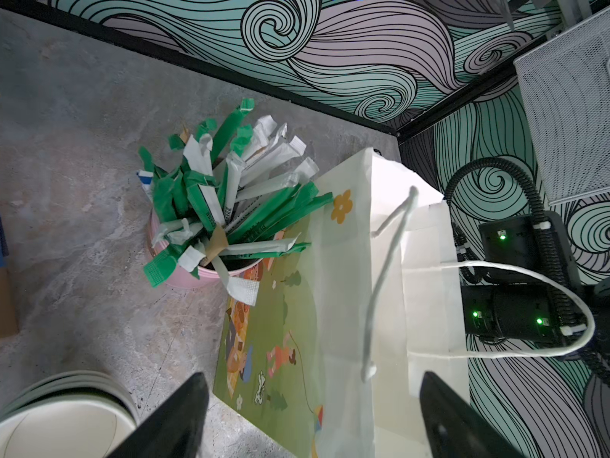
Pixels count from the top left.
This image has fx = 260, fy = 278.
distance point <486, 192> to point <273, 44> (cm)	56.6
depth at point <364, 178> (cm)	18.7
camera range to point <194, 55> (cm)	44.6
real distance point <81, 146> to point <438, 291> (cm)	43.1
point <90, 391> ↔ point <194, 55> distance (cm)	46.5
farther target (point <486, 192>, point <273, 44>)	point <486, 192>
